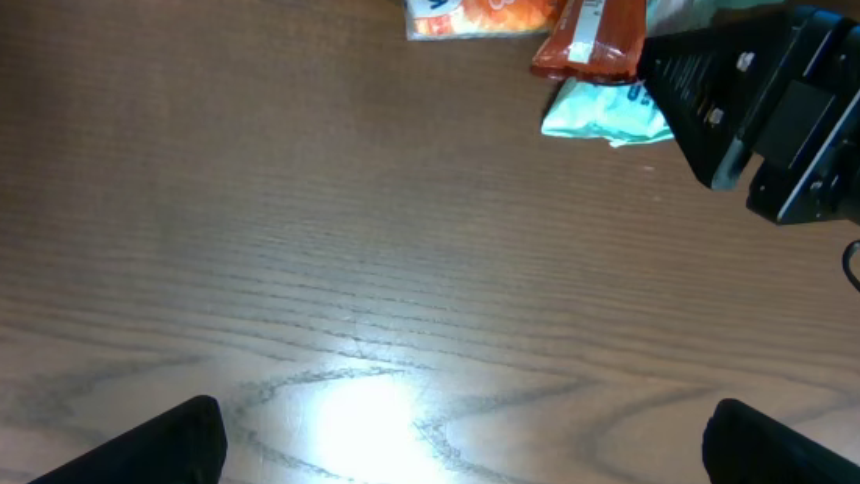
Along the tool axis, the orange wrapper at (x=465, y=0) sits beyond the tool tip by 17.5 centimetres.
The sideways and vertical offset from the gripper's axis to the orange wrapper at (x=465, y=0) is 0.2 centimetres right and 7.3 centimetres up.
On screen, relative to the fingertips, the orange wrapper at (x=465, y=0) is higher.
